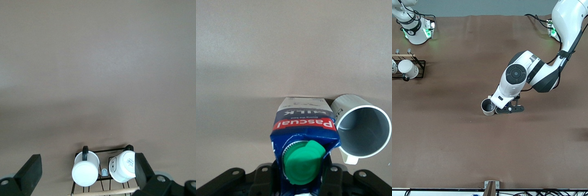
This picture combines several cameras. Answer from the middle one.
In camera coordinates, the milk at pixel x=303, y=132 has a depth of 13cm.
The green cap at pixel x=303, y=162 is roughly 3cm across.
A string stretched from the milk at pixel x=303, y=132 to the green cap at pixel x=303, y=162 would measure 2cm.
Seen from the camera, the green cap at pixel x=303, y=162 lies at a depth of 12cm.
